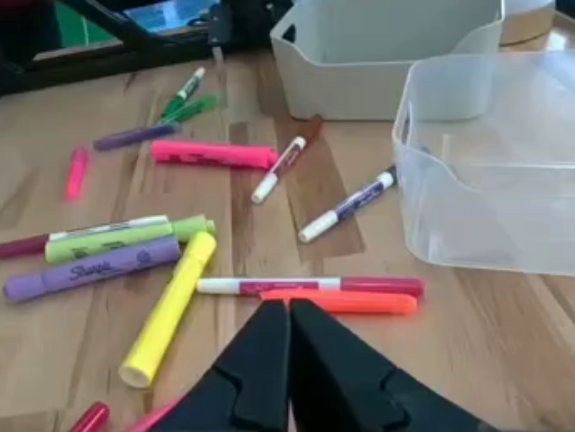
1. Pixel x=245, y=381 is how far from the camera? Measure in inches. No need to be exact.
3 in
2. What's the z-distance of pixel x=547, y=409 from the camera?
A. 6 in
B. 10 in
B
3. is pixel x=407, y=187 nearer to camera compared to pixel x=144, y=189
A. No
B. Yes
B
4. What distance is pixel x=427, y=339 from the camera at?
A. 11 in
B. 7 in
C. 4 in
A
